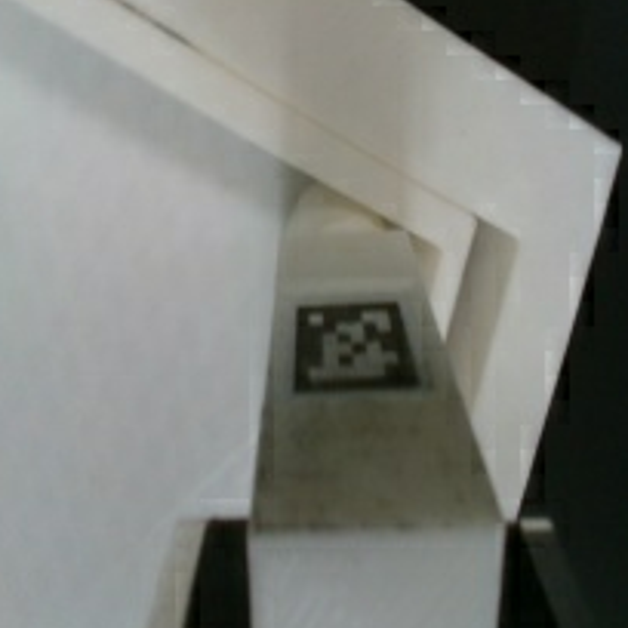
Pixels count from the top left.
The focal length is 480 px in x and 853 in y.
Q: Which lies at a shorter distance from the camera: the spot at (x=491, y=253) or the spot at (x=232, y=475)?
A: the spot at (x=491, y=253)
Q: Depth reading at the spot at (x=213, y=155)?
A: 13.7 centimetres
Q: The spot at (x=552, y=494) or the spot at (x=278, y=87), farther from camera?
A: the spot at (x=552, y=494)
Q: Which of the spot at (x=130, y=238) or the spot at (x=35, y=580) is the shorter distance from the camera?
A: the spot at (x=130, y=238)
